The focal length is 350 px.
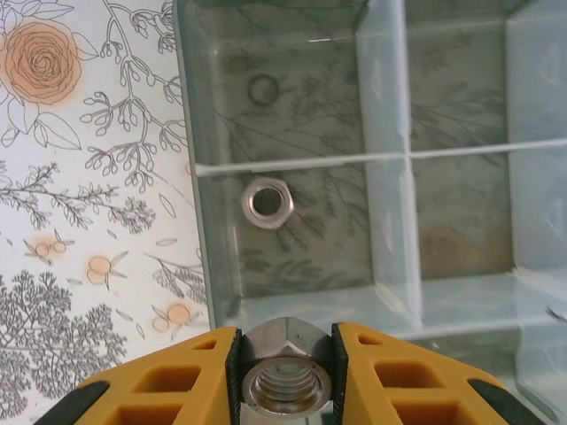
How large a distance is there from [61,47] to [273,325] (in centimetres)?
17.3

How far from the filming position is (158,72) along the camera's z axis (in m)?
0.172

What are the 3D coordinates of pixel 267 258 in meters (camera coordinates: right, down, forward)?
(-0.006, 0.024, 0.180)

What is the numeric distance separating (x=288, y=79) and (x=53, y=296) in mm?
165

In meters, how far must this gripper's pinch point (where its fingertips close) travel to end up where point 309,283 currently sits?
0.089

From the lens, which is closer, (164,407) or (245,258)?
(164,407)

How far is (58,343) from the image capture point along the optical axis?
0.605 ft

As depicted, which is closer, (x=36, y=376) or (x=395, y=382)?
(x=395, y=382)

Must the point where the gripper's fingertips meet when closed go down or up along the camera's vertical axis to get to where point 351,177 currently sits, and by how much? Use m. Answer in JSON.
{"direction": "up", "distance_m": 0.053}

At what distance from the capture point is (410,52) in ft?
0.559

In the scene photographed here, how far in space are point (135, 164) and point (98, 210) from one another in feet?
0.100

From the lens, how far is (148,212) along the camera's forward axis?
0.585 ft

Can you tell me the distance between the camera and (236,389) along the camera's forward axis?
8.2 cm

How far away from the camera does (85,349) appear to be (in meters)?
0.185

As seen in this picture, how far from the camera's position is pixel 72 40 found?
170 millimetres

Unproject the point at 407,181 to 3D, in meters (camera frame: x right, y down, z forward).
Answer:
(0.044, -0.011, 0.119)

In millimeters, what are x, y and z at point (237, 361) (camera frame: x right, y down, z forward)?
(-10, 36, 83)

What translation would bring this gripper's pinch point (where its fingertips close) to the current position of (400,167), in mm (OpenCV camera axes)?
(40, -50, 27)

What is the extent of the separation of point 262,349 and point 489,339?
155 millimetres

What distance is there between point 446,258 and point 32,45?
234 mm

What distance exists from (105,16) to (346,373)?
190 millimetres

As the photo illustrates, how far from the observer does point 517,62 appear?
165mm

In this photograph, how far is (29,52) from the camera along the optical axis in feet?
0.559

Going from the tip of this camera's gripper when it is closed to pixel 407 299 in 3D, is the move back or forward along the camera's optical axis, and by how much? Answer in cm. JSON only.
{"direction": "forward", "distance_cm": 4.0}

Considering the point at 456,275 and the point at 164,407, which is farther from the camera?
the point at 456,275
